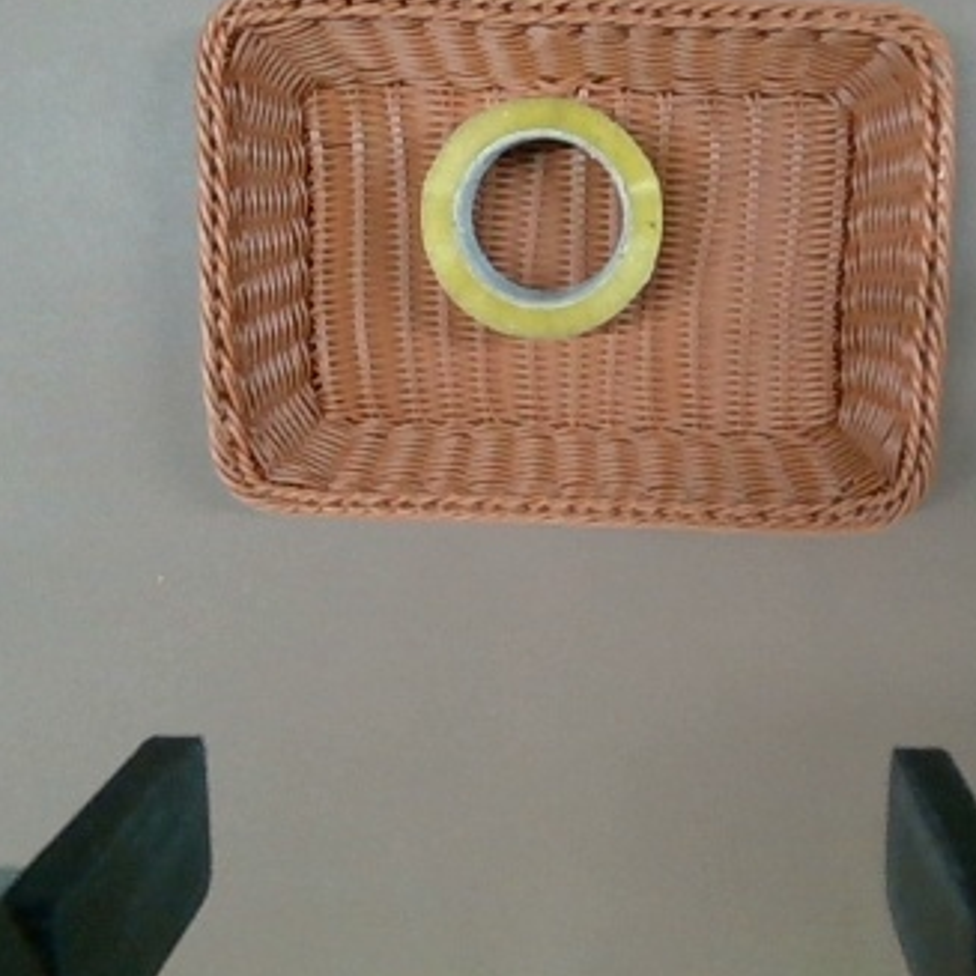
- tape (x, y): (541, 216)
- basket in view: yes
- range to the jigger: jigger not visible
